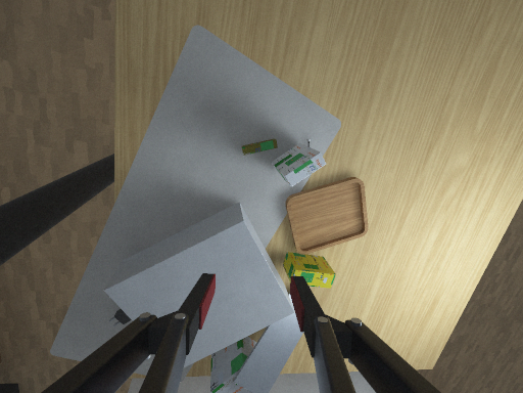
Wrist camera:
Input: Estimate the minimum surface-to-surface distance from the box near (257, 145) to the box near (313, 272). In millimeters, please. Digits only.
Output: 199
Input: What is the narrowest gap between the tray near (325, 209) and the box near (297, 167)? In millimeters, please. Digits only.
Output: 50
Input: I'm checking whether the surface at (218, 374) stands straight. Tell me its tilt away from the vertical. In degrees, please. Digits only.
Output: 0
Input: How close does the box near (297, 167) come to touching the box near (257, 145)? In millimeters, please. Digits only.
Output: 17
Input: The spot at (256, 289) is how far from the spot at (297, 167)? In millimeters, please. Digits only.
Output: 207
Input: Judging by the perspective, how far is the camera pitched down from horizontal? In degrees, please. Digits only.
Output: 68
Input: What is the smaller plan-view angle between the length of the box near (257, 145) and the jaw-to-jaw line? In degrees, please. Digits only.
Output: 13
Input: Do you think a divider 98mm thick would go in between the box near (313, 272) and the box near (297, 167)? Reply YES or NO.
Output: YES.
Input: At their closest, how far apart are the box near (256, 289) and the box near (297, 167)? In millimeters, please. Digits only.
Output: 82
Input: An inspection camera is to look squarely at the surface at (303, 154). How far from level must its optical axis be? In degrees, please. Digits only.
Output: 0
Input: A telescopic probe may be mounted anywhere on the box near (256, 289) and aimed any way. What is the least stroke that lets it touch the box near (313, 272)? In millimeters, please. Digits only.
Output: 15
